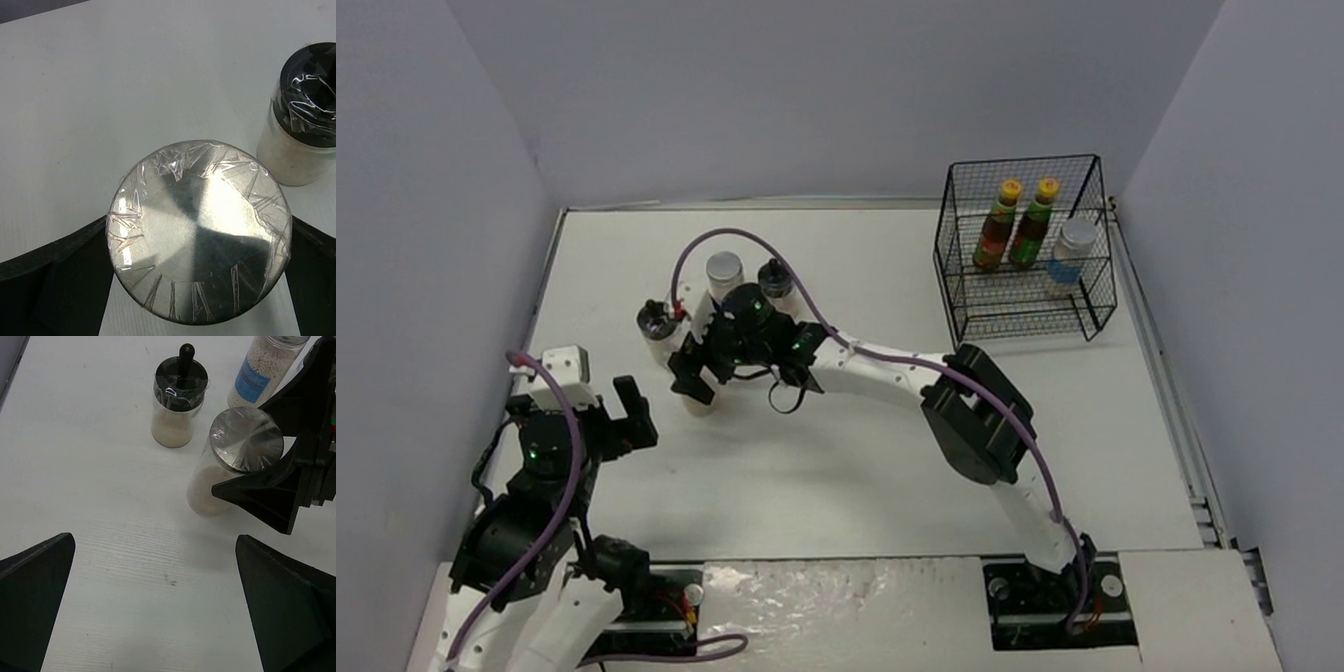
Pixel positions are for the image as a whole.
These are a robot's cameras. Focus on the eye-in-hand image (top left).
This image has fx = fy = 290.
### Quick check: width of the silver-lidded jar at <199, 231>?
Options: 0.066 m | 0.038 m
0.066 m

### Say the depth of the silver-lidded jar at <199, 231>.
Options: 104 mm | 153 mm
104 mm

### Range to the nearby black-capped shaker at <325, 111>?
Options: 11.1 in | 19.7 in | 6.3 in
6.3 in

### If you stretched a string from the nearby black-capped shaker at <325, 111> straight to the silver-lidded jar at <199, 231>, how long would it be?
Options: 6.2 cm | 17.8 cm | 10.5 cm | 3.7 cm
10.5 cm

